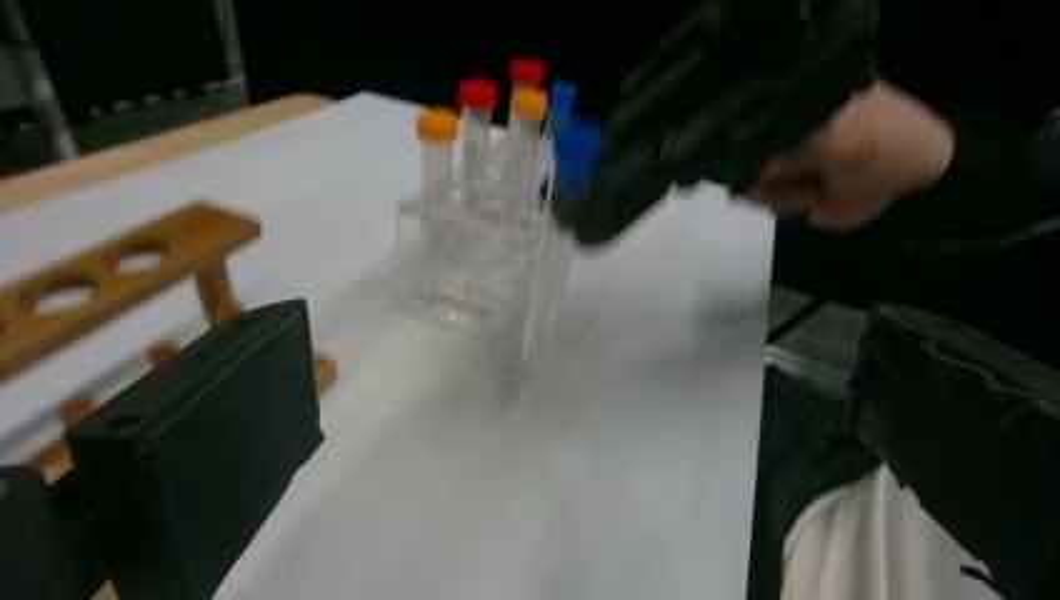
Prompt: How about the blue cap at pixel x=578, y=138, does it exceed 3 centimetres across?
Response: no

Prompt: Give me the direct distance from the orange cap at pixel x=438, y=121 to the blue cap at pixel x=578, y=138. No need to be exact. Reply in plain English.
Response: About 11 centimetres.

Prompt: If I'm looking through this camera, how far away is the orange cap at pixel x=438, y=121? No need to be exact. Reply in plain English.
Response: It's about 27 centimetres away.

